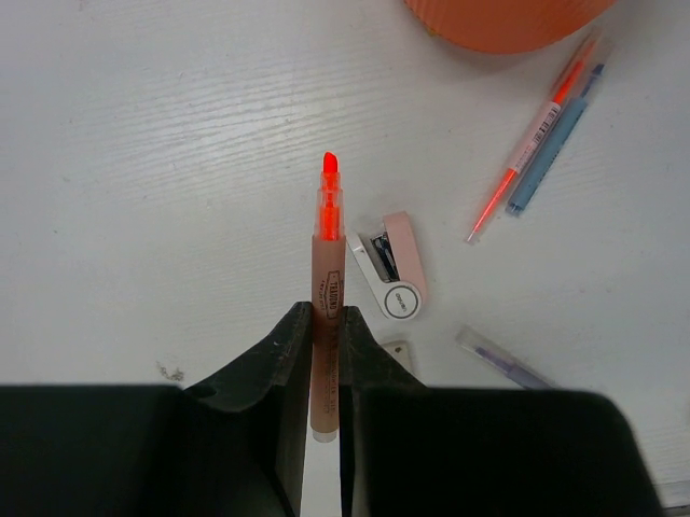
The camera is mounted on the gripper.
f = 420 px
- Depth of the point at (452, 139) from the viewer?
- about 27.5 cm
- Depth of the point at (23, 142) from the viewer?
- about 29.4 cm
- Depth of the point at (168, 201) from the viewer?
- about 29.2 cm
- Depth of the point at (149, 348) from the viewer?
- about 30.4 cm
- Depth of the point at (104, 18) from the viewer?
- about 28.2 cm
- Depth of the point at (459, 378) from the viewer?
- about 29.1 cm
